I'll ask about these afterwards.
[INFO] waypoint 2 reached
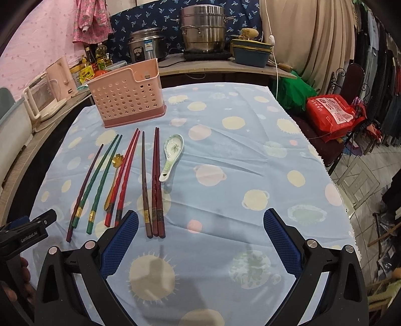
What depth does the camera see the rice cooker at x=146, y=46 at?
68.9cm.
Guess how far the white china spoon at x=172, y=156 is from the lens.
26.5cm.
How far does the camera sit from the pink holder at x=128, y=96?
31.5cm.
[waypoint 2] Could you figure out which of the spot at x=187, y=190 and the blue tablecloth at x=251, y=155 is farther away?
The blue tablecloth at x=251, y=155.
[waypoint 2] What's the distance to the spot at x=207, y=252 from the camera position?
16.7cm.
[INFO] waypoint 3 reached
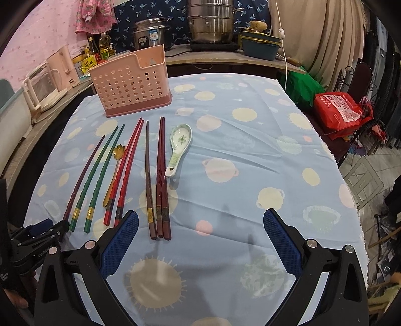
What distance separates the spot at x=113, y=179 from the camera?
21.9cm.
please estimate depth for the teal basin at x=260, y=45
52.7cm.
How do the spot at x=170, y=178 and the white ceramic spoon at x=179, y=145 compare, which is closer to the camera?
The spot at x=170, y=178.
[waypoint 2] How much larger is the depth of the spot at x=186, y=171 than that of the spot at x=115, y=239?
17.6cm.
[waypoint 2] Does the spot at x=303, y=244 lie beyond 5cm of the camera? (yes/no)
Yes.
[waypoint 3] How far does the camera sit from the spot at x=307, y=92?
68.4cm.
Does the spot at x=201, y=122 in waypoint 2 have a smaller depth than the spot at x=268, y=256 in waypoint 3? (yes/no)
No.
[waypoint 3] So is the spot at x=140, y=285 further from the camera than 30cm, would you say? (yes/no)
No.
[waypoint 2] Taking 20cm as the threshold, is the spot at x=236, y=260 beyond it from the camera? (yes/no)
No.
